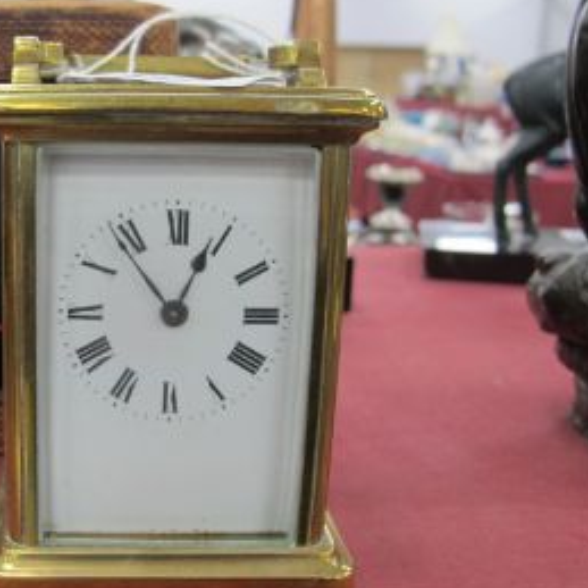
Any idea how wide the white enamel dial located at [175, 339] is? No need to be exact.
My estimate is 6cm.
Sanity check: how long is the white enamel dial located at [175, 339] really? No need to be exact.
I'd guess 8cm.
Tell me how wide the roman numeral dial located at [171, 314] is. No need to be exact.
About 5cm across.
what depth is the white enamel dial located at [175, 339] at
No need to be exact.
About 32cm.
